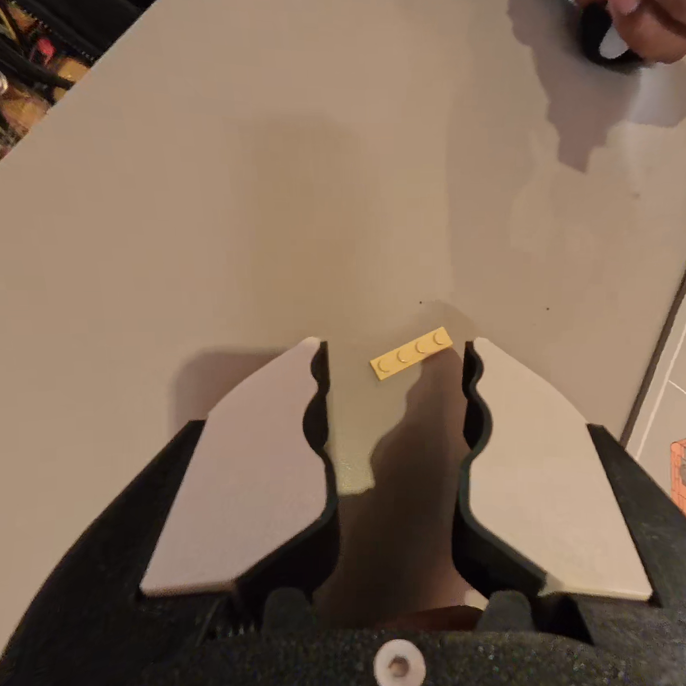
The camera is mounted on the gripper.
From where the picture was taken, the beige tabletop at (219, 195) is about 0.170 m away.
Looking through the camera, the small yellow four-stud plate at (410, 359) is about 0.155 m away.
From the look of it, the spot at (341, 102) is 0.192 m from the camera.
The image puts the spot at (407, 313) at a depth of 0.163 m.
